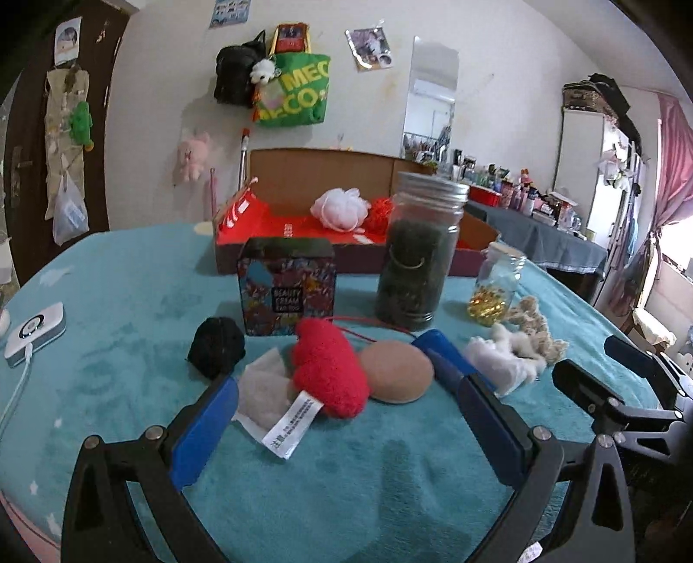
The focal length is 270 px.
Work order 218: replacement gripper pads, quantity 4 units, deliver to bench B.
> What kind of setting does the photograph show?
The photograph shows a lived-in indoor room with items hanging on its walls.
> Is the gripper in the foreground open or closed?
The gripper is open, with its two jaws spread apart.
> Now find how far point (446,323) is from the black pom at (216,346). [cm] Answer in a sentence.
I'd say 19.6cm.
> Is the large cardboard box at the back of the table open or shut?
The large cardboard box is open.
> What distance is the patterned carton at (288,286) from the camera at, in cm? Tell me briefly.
Estimated at 17.8cm.
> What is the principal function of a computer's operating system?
An operating system manages the computer's hardware and provides services to its programs.
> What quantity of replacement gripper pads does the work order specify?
4 units
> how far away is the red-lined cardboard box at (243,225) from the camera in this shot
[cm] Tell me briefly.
Approximately 34.5cm.
